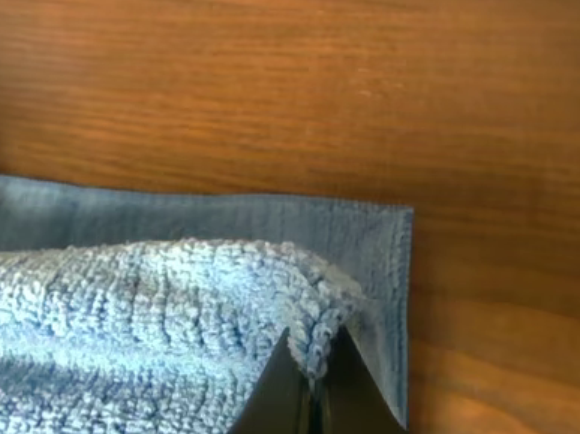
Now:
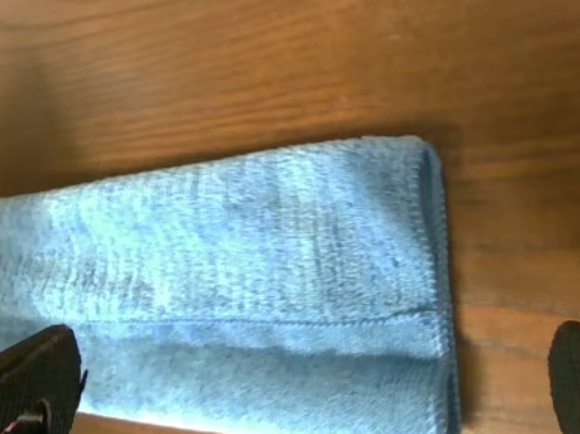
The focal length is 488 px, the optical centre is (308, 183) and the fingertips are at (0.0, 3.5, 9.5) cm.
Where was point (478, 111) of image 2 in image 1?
[424, 173]
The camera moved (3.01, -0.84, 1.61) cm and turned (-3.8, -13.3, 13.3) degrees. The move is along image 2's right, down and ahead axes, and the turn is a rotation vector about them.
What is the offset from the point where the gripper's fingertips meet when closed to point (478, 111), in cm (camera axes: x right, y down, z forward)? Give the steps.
Match in image 1: (424, 173)
Lens distortion: small
With the camera's turn undone = (424, 173) rotated by (3.8, 13.3, -13.3) degrees = (543, 95)
Shift in x = 543 - 478 = 65 px
Pixels from centre = 543 - 308 = 235 px
Depth = (focal length · move right - pixels from centre · move ahead) / shift = (488 · 3.01 - 235 · 1.61) / 65 = (1468.88 - 378.35) / 65 = 1090.53 / 65 = 16.8 cm
Right of the camera = (x - centre x) · depth / focal length = (478 - 308) · 16.8 / 488 = 5.9 cm
Down from the camera = (y - centre y) · depth / focal length = (111 - 183) · 16.8 / 488 = -2.5 cm
Offset = (right, down, depth) - fingertips = (5.9, -2.5, 16.8) - (0.0, 3.5, 9.5) = (5.9, -6.0, 7.3) cm
Would closing now pinch that exact spot? no
